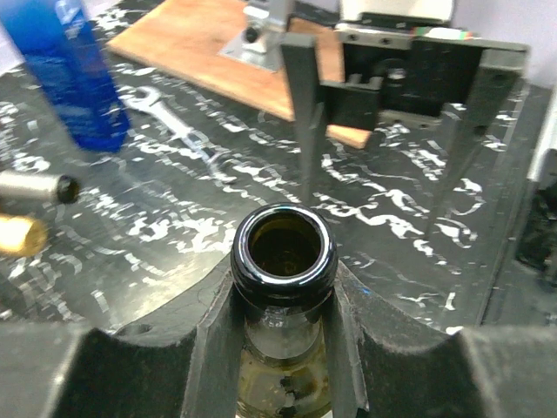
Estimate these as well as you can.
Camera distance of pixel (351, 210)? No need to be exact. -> about 18 in
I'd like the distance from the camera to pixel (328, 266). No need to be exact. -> about 4 in
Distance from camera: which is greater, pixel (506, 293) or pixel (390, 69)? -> pixel (506, 293)
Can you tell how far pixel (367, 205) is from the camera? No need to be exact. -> about 18 in
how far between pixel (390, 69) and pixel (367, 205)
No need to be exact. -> about 9 in
